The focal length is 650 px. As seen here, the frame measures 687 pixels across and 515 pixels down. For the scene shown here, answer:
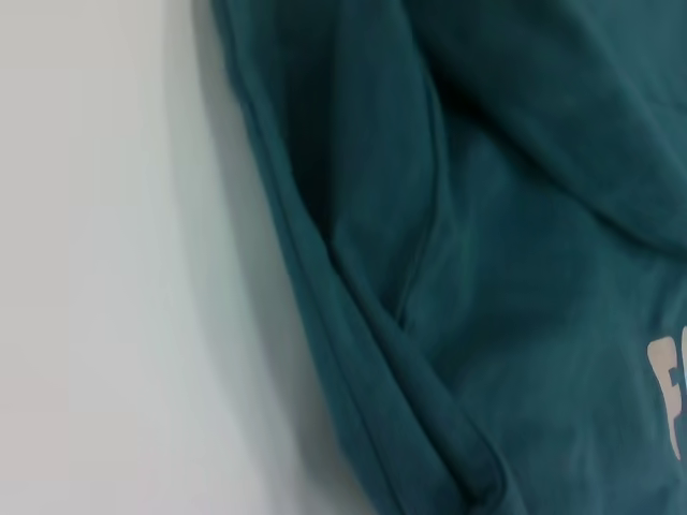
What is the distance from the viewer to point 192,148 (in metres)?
0.20

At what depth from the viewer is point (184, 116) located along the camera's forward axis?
0.671 ft

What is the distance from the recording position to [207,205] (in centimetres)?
20.6
